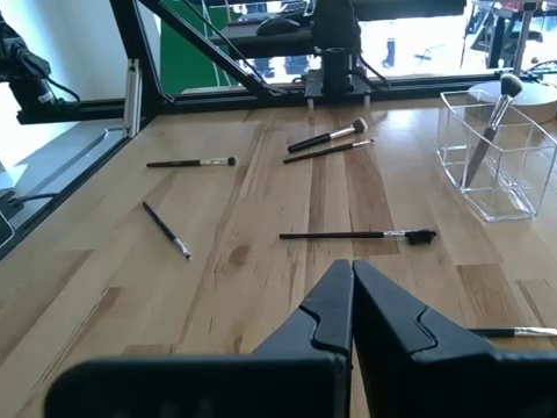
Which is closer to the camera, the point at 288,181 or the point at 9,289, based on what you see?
the point at 9,289

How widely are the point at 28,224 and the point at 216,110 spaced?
396mm

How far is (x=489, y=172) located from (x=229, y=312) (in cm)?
34.8

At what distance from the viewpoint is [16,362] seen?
0.977 ft

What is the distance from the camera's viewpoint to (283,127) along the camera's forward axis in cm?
64.4

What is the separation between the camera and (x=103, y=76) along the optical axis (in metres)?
3.353

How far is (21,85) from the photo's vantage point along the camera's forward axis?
0.774 metres

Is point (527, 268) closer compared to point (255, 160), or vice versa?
point (527, 268)

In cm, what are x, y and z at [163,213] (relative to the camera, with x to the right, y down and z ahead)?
(-13.2, 0.5, 45.4)

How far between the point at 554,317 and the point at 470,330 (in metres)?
0.065

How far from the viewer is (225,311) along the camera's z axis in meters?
0.310

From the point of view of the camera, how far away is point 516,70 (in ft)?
1.841

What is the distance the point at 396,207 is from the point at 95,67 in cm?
355.3

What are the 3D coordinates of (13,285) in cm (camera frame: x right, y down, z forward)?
(-24.5, 7.1, 37.6)

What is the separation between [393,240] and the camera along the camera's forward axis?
35.5 cm

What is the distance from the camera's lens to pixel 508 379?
0.033 meters

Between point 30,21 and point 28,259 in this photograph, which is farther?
point 30,21
